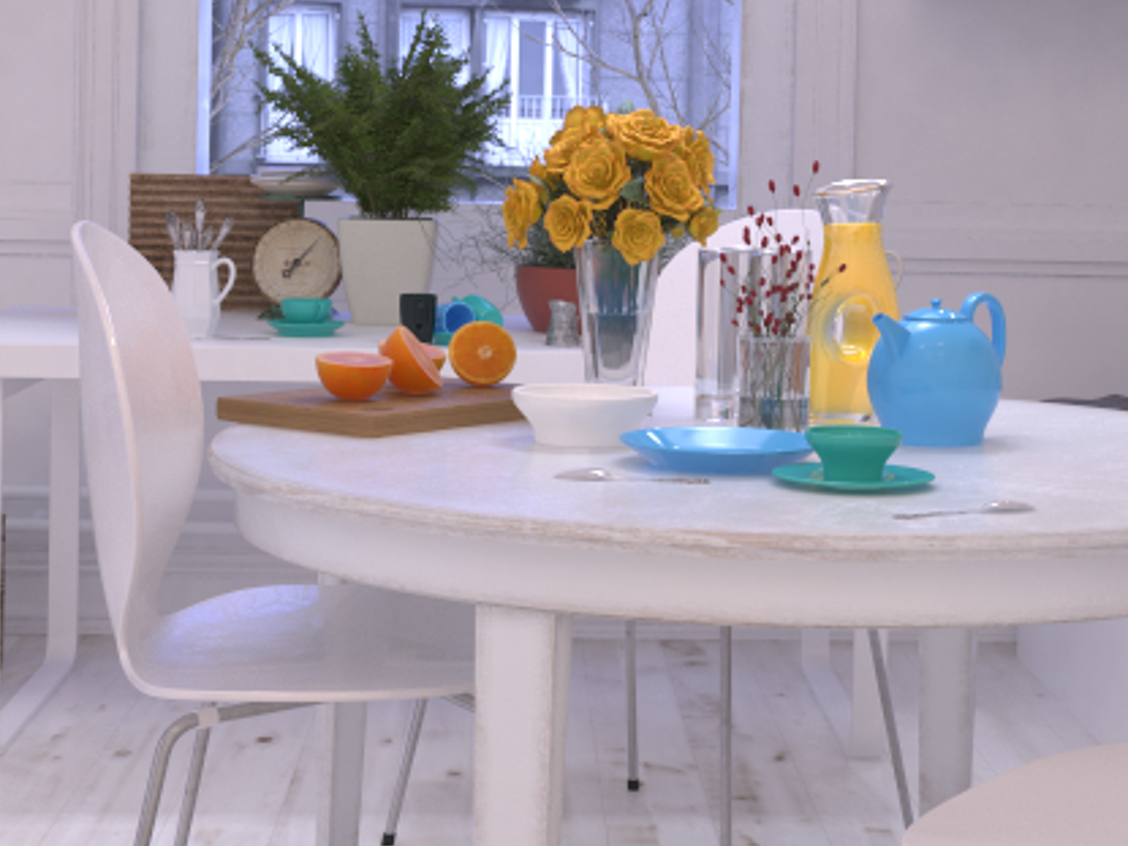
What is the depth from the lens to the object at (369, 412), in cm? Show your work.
Edges: (219, 416), (517, 406)
Physical span across the view ~ 32.3 cm
Span in pixels = sqrt((517 - 219)**2 + (416 - 406)**2) = 298 px
Focal length ~ 2410 px
Distance = focal length * physical span / span in pixels = 2410 * 32.3 / 298 = 261.2 cm
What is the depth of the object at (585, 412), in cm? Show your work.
Edges: (513, 401), (657, 401)
Physical span across the view ~ 14.5 cm
Span in pixels = 657 - 513 = 144 px
Distance = focal length * physical span / span in pixels = 2410 * 14.5 / 144 = 242.7 cm
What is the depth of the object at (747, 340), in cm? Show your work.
Edges: (755, 249), (751, 426)
Physical span across the view ~ 19.7 cm
Span in pixels = sqrt((755 - 751)**2 + (426 - 249)**2) = 177 px
Distance = focal length * physical span / span in pixels = 2410 * 19.7 / 177 = 268.2 cm
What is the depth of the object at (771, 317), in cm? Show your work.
Edges: (764, 209), (764, 428)
Physical span across the view ~ 22.3 cm
Span in pixels = 428 - 209 = 219 px
Distance = focal length * physical span / span in pixels = 2410 * 22.3 / 219 = 245.4 cm
